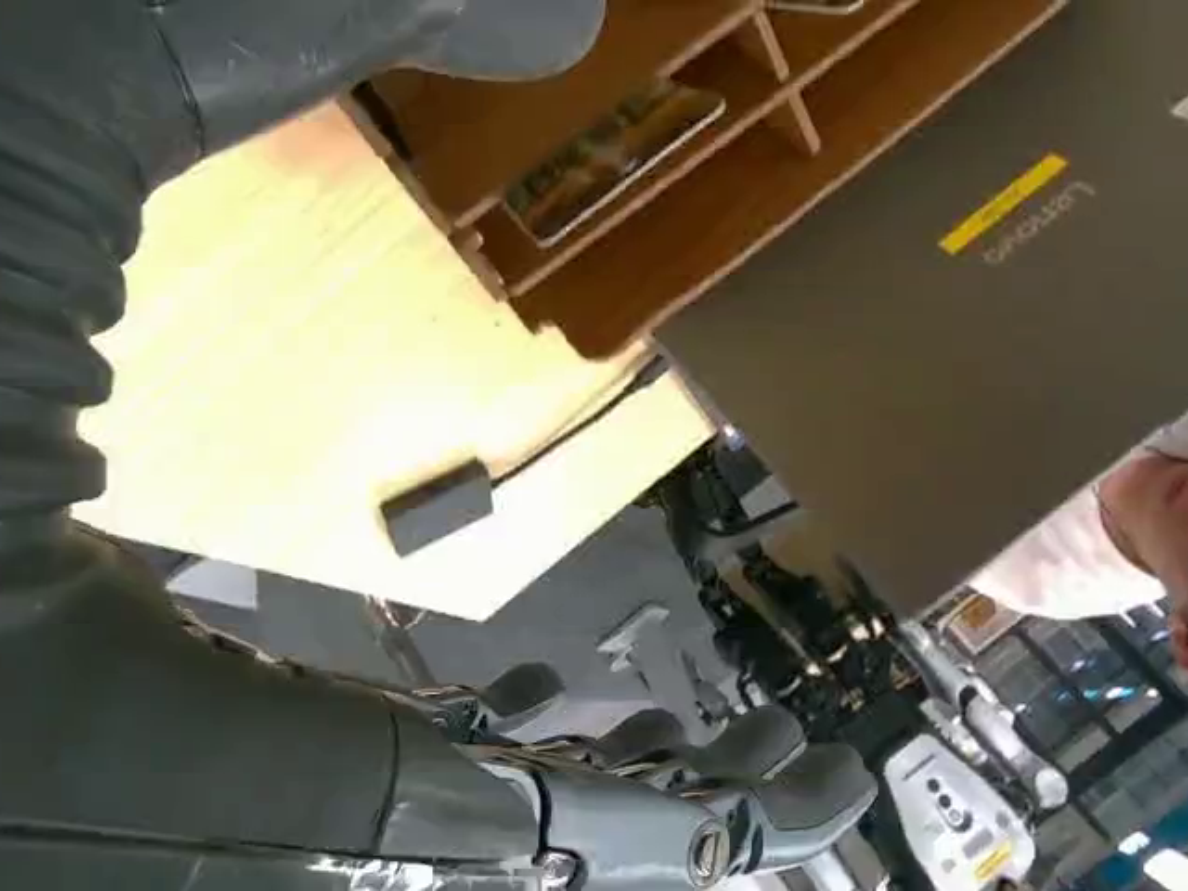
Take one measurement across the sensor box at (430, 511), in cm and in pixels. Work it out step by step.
True span ≈ 7.1 cm
Edges: (389, 532), (492, 481)
Apparent span = √((492 - 389)² + (532 - 481)²) = 115 px
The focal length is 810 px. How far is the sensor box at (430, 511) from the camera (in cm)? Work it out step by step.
Distance = focal length × true span / apparent span = 810 × 7.1 / 115 = 50.0 cm
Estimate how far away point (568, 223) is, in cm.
18.7
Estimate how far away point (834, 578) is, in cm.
225.8
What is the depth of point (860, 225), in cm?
44.8
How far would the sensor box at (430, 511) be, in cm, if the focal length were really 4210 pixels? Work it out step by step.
Distance = focal length × true span / apparent span = 4210 × 7.1 / 115 = 259.9 cm
